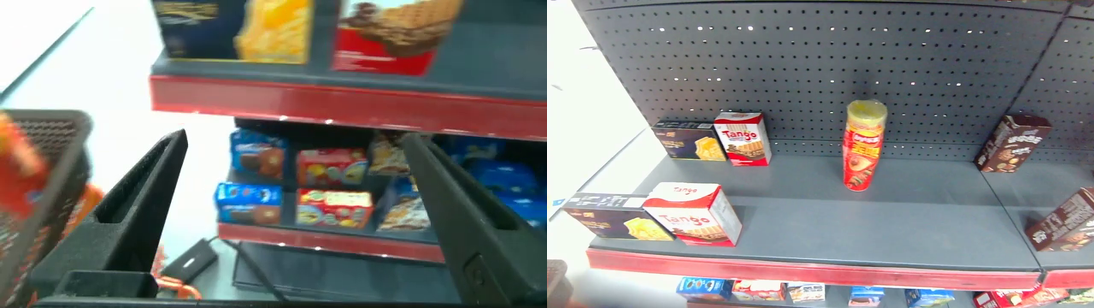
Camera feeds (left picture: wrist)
camera to the spot at pixel <77, 100> distance pls
[a] 318.3 cm
[b] 221.8 cm
[c] 107.7 cm
[d] 154.5 cm
Answer:
[d] 154.5 cm
Quick one: depth of the spot at pixel <98, 90>?
[a] 330.0 cm
[b] 111.2 cm
[c] 159.8 cm
[d] 229.7 cm
Answer:
[c] 159.8 cm
When you look at this picture and think about how far things are from the camera, which would you say is nearer, the spot at pixel <304, 219> or the spot at pixel <429, 53>?
[a] the spot at pixel <304, 219>
[b] the spot at pixel <429, 53>
Answer:
[b] the spot at pixel <429, 53>
Range to the spot at pixel <47, 77>?
[a] 1105.3 cm
[b] 165.7 cm
[c] 312.0 cm
[d] 587.2 cm
Answer:
[b] 165.7 cm
Given 40 cm, is the spot at pixel <481, 159> nearer the camera than that?
[a] No
[b] Yes
Answer:
[a] No
Please determine how far apart the spot at pixel <429, 53> and the spot at pixel <85, 180> are.
[a] 78.0 cm
[b] 23.3 cm
[c] 42.7 cm
Answer:
[c] 42.7 cm
How far off is the spot at pixel <85, 180> from whoever took this picture?
[a] 36.2 cm
[b] 22.9 cm
[c] 14.4 cm
Answer:
[a] 36.2 cm
